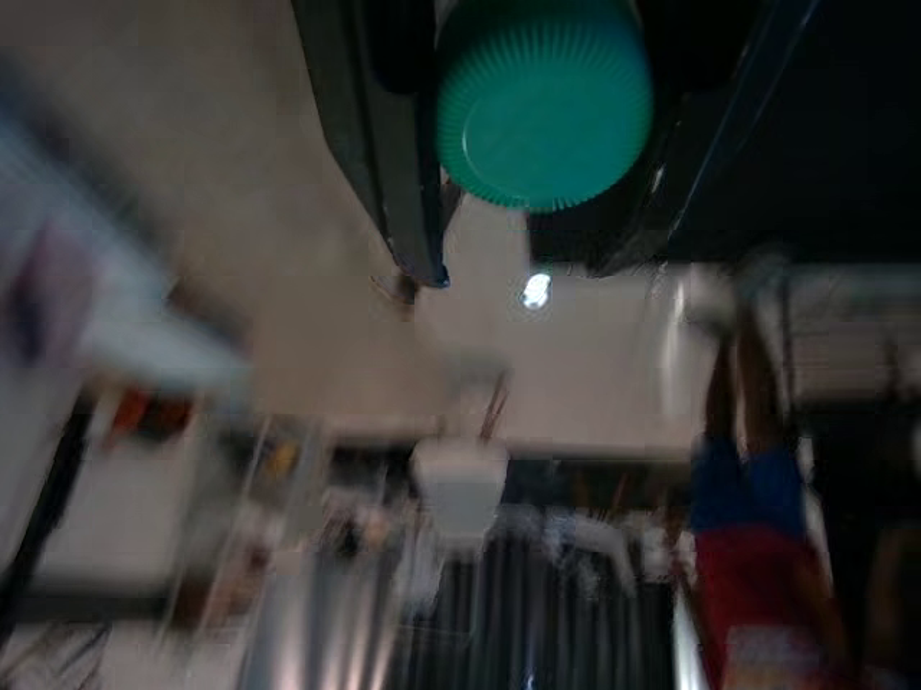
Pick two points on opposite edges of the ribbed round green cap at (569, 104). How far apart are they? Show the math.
True size ≈ 2.6 cm
Edge pixels: (438, 104), (652, 104)
Apparent size = 652 - 438 = 214 px
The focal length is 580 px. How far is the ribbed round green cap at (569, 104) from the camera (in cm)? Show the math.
Distance = focal length * true size / apparent size = 580 * 2.6 / 214 = 7.0 cm
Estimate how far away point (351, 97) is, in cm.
6.4
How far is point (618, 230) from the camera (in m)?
0.074
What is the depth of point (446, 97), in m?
0.067
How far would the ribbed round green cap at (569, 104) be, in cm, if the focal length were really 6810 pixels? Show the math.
Distance = focal length * true size / apparent size = 6810 * 2.6 / 214 = 82.7 cm
